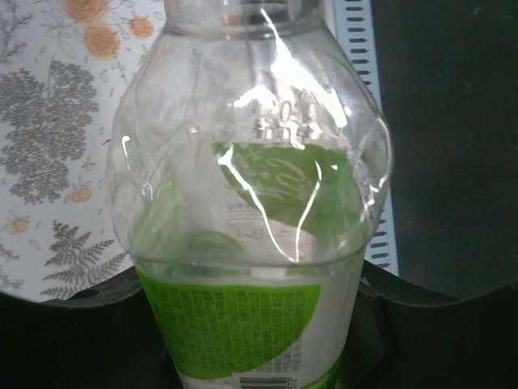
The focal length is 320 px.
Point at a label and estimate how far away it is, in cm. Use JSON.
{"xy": [238, 332], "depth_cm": 7.1}
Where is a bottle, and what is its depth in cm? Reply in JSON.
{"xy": [257, 297], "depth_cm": 6.7}
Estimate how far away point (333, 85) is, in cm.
33.0
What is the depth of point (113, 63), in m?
0.292
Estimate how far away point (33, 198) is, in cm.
27.9
